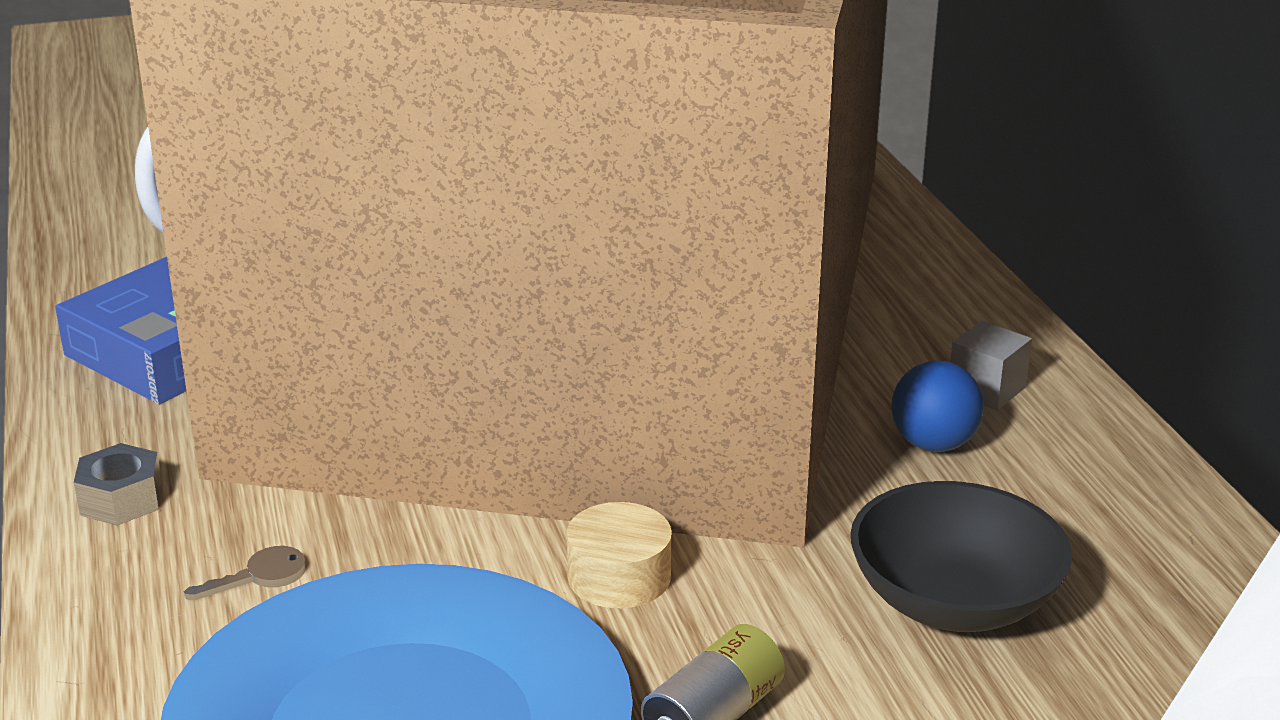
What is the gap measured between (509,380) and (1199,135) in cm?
59.9

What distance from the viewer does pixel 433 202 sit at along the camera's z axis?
26.87 inches

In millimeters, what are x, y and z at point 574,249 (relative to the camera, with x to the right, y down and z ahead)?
(-25, -42, 681)

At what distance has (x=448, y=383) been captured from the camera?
2.370 ft

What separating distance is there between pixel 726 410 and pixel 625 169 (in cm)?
10.7

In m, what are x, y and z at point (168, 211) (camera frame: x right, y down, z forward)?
(-0.185, -0.058, 0.707)

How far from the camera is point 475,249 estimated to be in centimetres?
68.9

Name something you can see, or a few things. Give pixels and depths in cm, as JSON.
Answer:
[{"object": "cylinder", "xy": [619, 554], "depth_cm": 68.9}, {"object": "key", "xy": [257, 571], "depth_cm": 70.9}]

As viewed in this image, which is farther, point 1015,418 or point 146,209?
point 146,209

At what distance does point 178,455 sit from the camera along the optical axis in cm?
78.7

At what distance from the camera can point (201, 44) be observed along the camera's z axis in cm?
66.8

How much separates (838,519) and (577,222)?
0.570ft

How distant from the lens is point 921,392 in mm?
770

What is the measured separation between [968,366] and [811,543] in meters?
0.14

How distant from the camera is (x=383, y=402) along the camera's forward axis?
0.73 meters

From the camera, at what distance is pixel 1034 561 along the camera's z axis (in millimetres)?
701

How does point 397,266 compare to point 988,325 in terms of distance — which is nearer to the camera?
point 397,266

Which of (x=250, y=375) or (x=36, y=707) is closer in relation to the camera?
(x=36, y=707)
